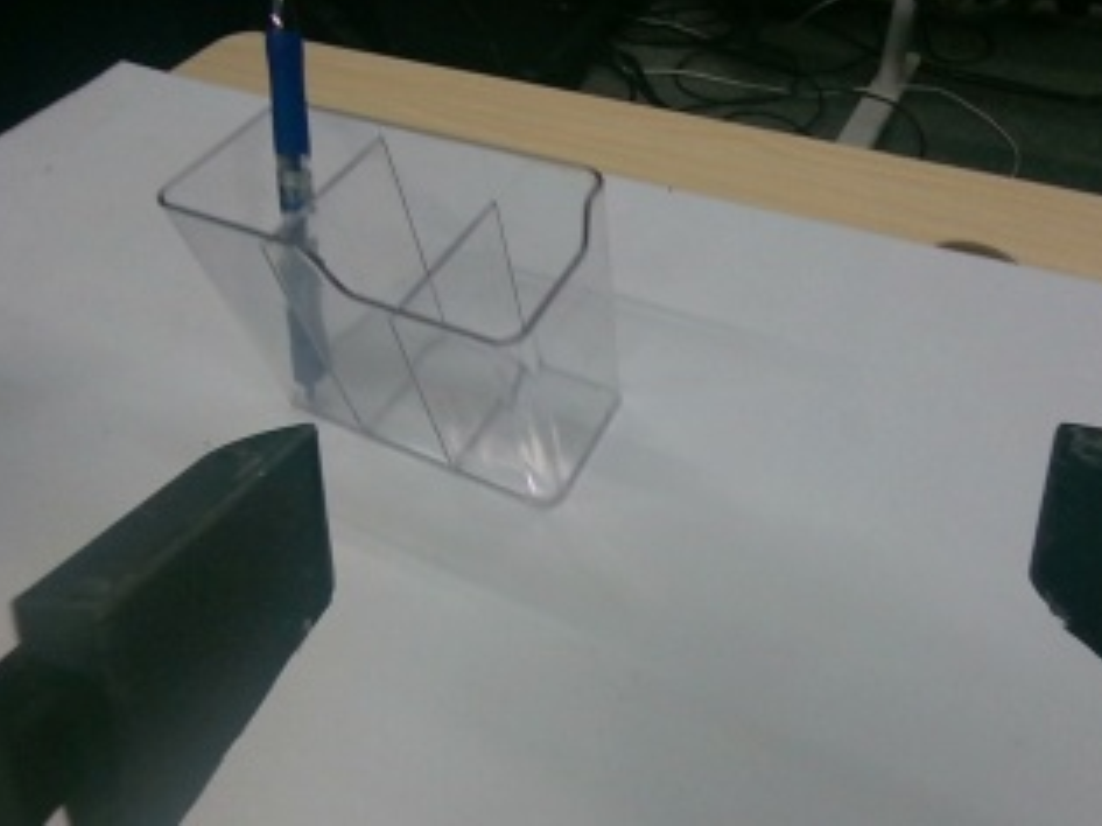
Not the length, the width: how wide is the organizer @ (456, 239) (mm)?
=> 136mm
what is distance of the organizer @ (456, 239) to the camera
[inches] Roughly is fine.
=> 10in
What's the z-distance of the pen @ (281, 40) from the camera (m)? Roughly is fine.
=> 0.24m
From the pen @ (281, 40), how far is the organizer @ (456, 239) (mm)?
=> 81mm
